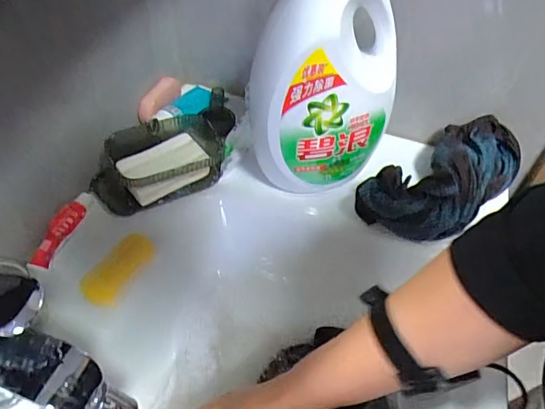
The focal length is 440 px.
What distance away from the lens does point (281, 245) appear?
0.561 m

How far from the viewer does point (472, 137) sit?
1.894 ft

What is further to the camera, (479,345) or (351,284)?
(351,284)

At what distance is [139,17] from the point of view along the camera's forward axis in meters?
0.601

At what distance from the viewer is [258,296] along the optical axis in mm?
561

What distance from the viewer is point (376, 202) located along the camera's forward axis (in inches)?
20.39

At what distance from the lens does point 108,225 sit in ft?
1.726

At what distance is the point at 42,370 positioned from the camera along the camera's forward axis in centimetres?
29.3

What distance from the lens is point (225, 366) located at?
54.0cm

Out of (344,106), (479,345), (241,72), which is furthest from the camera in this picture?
(241,72)

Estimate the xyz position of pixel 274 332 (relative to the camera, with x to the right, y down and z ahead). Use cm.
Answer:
(0.2, 16.1, 55.8)

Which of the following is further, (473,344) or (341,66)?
(341,66)

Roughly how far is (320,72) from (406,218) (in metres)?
0.199

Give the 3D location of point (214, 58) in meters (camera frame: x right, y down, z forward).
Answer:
(-0.092, -0.232, 0.704)

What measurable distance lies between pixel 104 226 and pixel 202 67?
0.324m

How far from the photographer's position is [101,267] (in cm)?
49.0

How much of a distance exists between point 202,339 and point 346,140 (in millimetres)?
296

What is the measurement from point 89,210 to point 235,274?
7.63 inches

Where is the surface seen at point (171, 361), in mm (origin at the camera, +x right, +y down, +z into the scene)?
(-118, 183, 519)

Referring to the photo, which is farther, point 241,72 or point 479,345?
point 241,72

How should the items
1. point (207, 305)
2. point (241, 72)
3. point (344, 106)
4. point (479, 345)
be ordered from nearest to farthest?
point (479, 345) < point (344, 106) < point (207, 305) < point (241, 72)

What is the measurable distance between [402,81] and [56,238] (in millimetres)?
510

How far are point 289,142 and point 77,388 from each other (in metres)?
0.326
